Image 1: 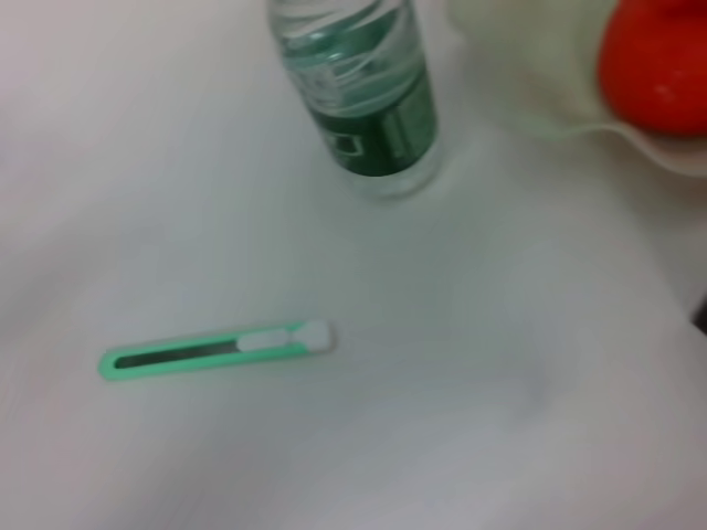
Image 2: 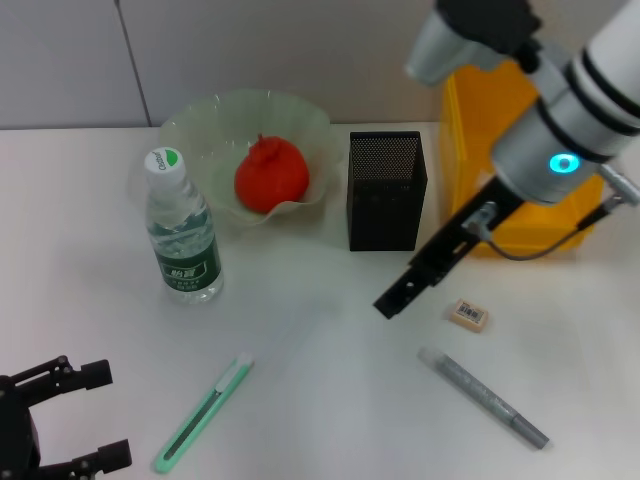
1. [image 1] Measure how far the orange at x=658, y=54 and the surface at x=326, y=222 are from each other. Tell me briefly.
Somewhere around 7.1 in.
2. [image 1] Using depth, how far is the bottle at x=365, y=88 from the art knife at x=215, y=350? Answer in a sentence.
I get 6.1 in.
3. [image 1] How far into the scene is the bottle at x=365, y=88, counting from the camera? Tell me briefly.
About 10.8 in from the camera.
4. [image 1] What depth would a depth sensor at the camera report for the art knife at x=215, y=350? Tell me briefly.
About 13.5 in from the camera.
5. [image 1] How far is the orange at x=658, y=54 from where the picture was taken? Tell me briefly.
Depth: 11.9 in.
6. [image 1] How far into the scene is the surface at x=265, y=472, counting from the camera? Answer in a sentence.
The surface at x=265, y=472 sits about 12.7 in away.
